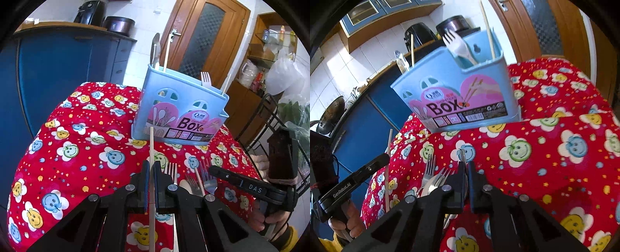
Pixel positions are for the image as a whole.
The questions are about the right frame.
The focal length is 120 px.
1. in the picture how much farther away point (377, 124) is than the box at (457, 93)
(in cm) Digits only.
36.2
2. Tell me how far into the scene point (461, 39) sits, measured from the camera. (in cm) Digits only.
13.2
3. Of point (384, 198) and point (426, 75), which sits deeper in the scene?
point (384, 198)
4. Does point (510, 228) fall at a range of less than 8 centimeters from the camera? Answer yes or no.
yes
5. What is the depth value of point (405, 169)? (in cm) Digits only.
21.7
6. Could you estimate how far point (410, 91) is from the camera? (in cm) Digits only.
16.5
